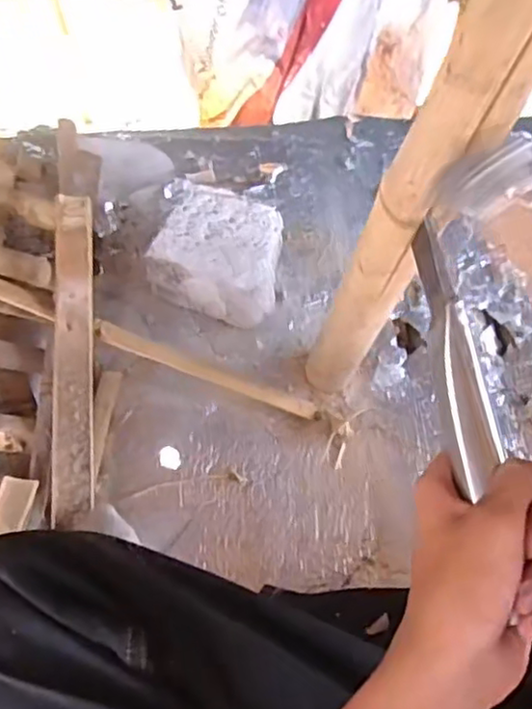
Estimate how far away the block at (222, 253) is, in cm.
72.4
